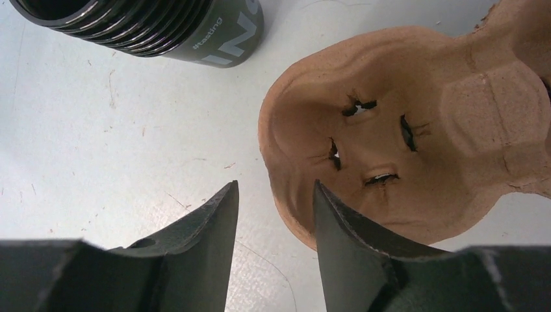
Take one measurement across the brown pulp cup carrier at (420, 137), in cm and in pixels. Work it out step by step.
Physical size ≈ 9.9 cm
Edges: (394, 28), (445, 238)
Size in pixels = √((445 − 394)² + (238 − 28)²) = 216 px
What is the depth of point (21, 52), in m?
0.339
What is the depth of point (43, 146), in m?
0.338
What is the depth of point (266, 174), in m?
0.236
